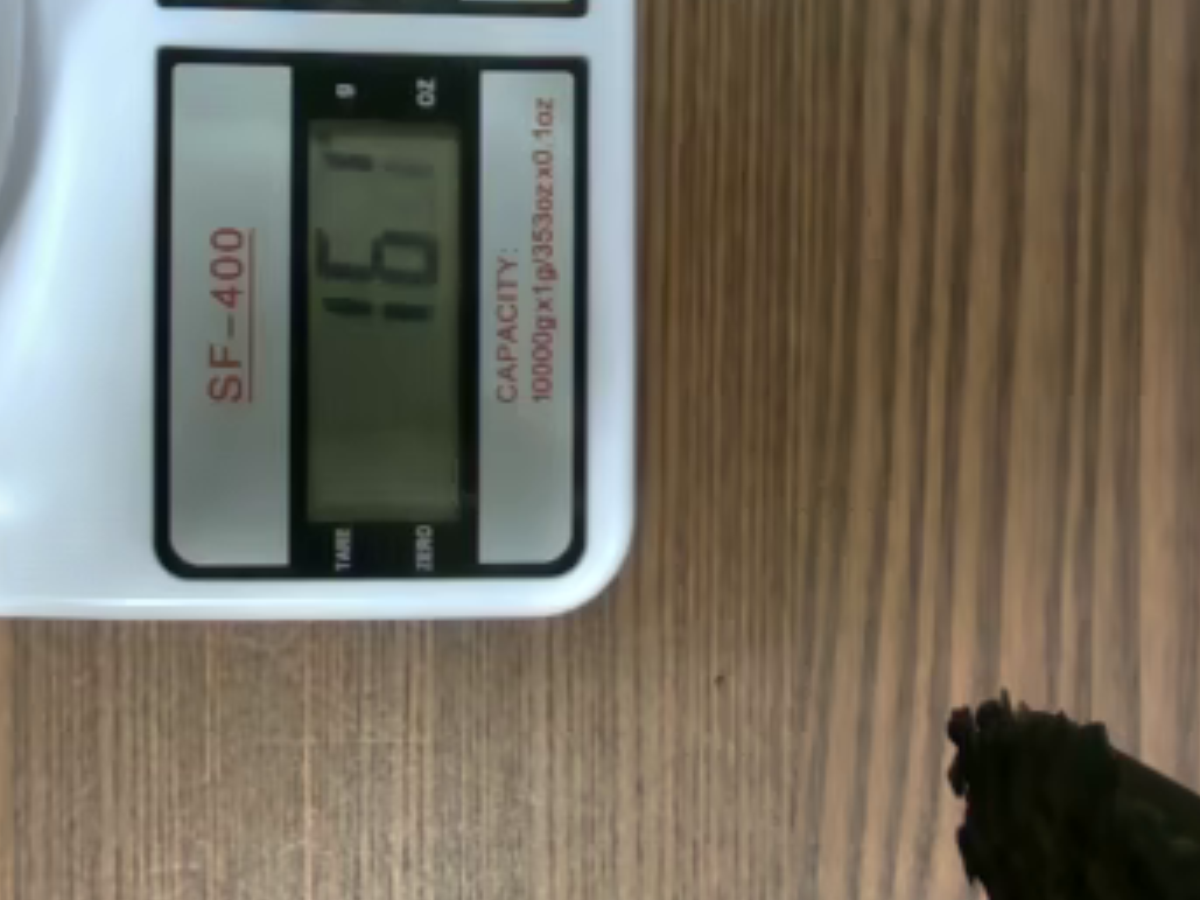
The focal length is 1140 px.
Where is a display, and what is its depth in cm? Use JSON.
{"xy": [379, 162], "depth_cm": 14.7}
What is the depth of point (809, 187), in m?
0.16
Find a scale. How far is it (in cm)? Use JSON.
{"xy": [187, 355], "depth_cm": 14.6}
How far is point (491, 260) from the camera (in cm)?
14.8
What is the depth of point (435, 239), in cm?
14.8
